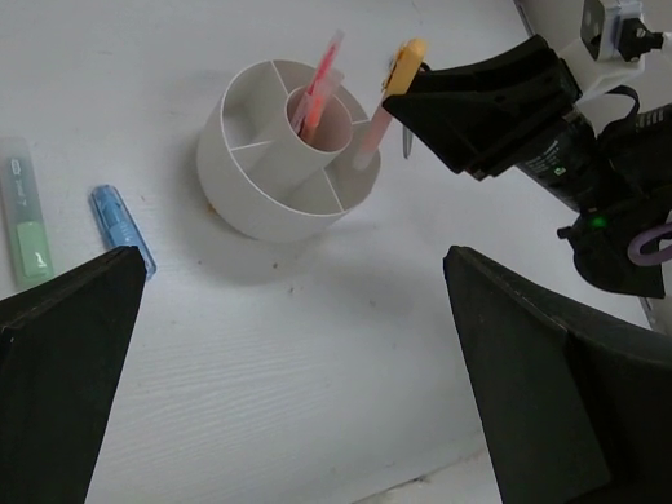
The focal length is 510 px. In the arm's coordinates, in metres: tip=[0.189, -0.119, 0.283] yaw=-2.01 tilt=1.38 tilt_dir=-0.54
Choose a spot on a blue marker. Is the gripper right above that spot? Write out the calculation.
Blue marker: pixel (119, 229)
Going straight down, the gripper lands at: (134, 375)
Offset right in the picture ≈ -0.030 m
Offset up in the picture ≈ 0.105 m
Picture right, in the arm's axes = (cos(yaw), sin(yaw)) = (cos(-2.01), sin(-2.01)) = (-0.425, -0.905)
Picture up, in the arm's axes = (-sin(yaw), cos(yaw)) = (0.905, -0.425)
Move = offset right × picture right + offset up × picture up = -0.030 × (-0.425, -0.905) + 0.105 × (0.905, -0.425) = (0.108, -0.017) m
Target = tip + move = (0.189, -0.119) + (0.108, -0.017) = (0.297, -0.136) m
Distance to move = √(0.108² + (-0.017)²) = 0.109 m
Lined up (within 0.02 m)? 0.109 ≥ 0.02, so no
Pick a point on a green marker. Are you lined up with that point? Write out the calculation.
Green marker: pixel (13, 158)
Going straight down, the gripper lands at: (134, 375)
Offset right in the picture ≈ -0.114 m
Offset up in the picture ≈ 0.148 m
Picture right, in the arm's axes = (cos(yaw), sin(yaw)) = (cos(-2.01), sin(-2.01)) = (-0.425, -0.905)
Picture up, in the arm's axes = (-sin(yaw), cos(yaw)) = (0.905, -0.425)
Move = offset right × picture right + offset up × picture up = -0.114 × (-0.425, -0.905) + 0.148 × (0.905, -0.425) = (0.182, 0.040) m
Target = tip + move = (0.189, -0.119) + (0.182, 0.040) = (0.371, -0.079) m
Distance to move = √(0.182² + 0.040²) = 0.186 m
Lined up (within 0.02 m)? 0.186 ≥ 0.02, so no
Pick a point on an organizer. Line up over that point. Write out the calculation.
Organizer: pixel (272, 164)
Going straight down, the gripper lands at: (134, 375)
Offset right in the picture ≈ 0.074 m
Offset up in the picture ≈ 0.161 m
Picture right, in the arm's axes = (cos(yaw), sin(yaw)) = (cos(-2.01), sin(-2.01)) = (-0.425, -0.905)
Picture up, in the arm's axes = (-sin(yaw), cos(yaw)) = (0.905, -0.425)
Move = offset right × picture right + offset up × picture up = 0.074 × (-0.425, -0.905) + 0.161 × (0.905, -0.425) = (0.114, -0.135) m
Target = tip + move = (0.189, -0.119) + (0.114, -0.135) = (0.303, -0.254) m
Distance to move = √(0.114² + (-0.135)²) = 0.177 m
Already lined up (within 0.02 m)? 0.177 ≥ 0.02, so no
